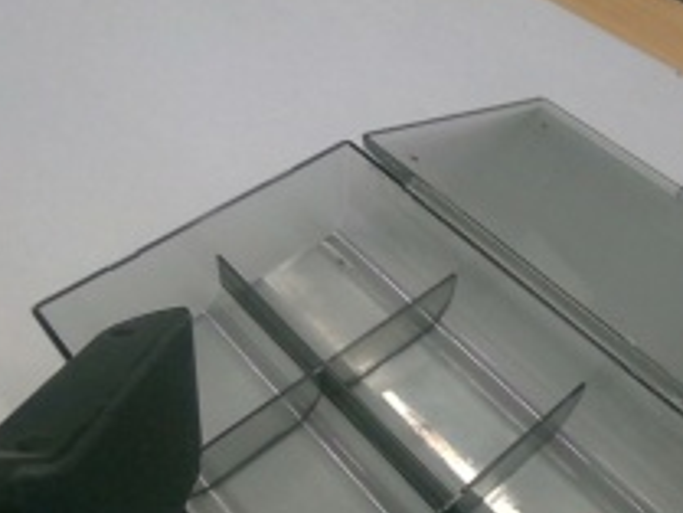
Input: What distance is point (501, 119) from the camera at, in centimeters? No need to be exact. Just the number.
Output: 35
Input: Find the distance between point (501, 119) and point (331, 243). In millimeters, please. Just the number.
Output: 117
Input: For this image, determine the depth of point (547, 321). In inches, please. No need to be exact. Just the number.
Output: 9
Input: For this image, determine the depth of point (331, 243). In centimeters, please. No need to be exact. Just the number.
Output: 29
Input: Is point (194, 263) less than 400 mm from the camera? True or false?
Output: true
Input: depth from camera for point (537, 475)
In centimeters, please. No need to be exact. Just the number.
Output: 22
